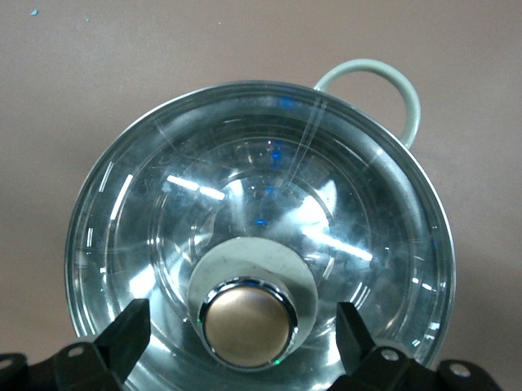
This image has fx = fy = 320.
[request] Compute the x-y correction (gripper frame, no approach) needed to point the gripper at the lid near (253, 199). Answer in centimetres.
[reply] right 0.3, then up 5.8
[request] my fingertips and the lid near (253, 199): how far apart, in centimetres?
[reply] 7.9
